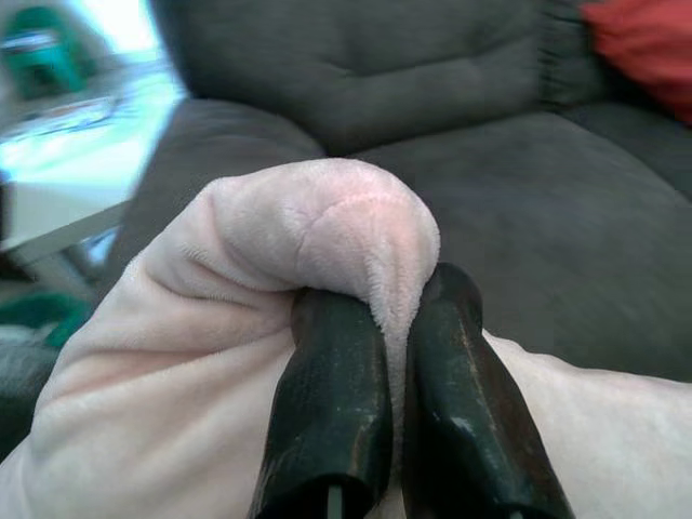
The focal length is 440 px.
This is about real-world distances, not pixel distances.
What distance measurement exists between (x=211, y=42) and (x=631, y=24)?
2.372ft

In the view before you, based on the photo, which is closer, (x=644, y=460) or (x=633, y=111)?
(x=644, y=460)

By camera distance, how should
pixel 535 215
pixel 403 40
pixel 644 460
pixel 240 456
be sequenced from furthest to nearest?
pixel 403 40, pixel 535 215, pixel 644 460, pixel 240 456

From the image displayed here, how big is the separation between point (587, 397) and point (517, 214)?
48.6 centimetres

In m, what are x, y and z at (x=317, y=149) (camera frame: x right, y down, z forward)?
(-0.054, -0.186, 0.777)

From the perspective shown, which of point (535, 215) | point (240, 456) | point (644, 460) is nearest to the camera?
point (240, 456)

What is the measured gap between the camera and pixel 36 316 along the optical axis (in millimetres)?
907

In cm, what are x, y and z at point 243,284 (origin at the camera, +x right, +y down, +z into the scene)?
(-2.4, 0.7, 10.1)

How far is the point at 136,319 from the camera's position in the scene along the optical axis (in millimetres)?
112

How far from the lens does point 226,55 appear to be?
73.1 cm

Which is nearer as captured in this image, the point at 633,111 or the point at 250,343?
the point at 250,343

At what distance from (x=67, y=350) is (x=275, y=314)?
0.203 feet

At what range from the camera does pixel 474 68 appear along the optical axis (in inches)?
31.52

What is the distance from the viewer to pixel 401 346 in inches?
2.68

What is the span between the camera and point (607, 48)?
78.9cm

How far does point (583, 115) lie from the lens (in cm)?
83.8

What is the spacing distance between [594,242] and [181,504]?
55.9cm

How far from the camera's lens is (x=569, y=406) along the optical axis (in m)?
0.126

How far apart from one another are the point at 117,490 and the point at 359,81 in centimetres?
76.8

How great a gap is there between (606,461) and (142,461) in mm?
124

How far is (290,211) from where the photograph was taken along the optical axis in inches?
3.11

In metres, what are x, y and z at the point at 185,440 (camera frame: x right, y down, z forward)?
(-0.039, 0.045, 0.105)

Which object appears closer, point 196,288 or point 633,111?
point 196,288
